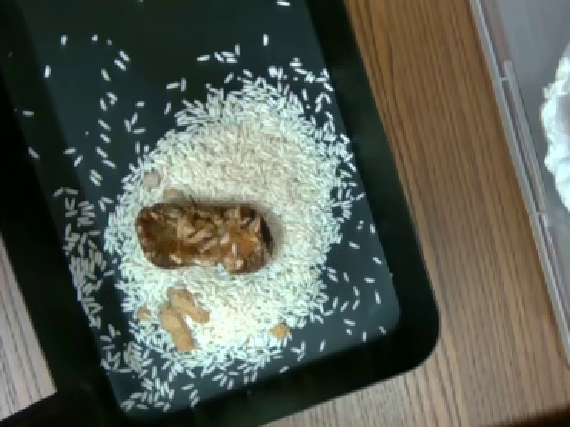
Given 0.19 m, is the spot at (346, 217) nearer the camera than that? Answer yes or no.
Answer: no
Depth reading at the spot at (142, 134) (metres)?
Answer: 0.281 m
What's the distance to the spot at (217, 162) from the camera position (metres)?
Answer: 0.282 m
